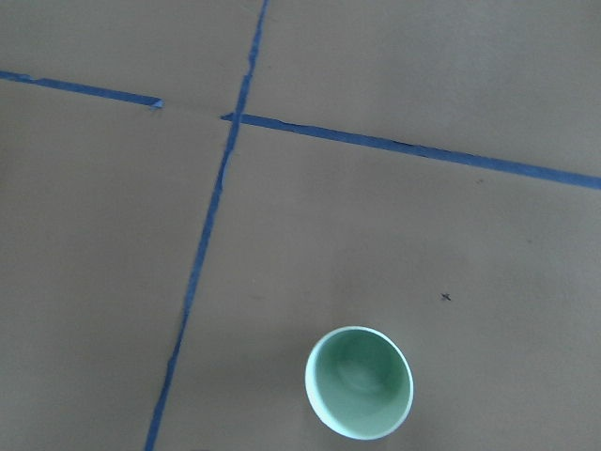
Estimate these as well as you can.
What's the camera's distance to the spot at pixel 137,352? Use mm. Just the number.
439
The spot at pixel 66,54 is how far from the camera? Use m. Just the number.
0.503
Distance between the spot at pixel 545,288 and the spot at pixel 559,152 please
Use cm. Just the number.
11.8
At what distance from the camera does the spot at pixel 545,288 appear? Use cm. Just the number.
36.3
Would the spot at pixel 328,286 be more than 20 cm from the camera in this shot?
yes
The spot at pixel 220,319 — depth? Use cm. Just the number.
42.4
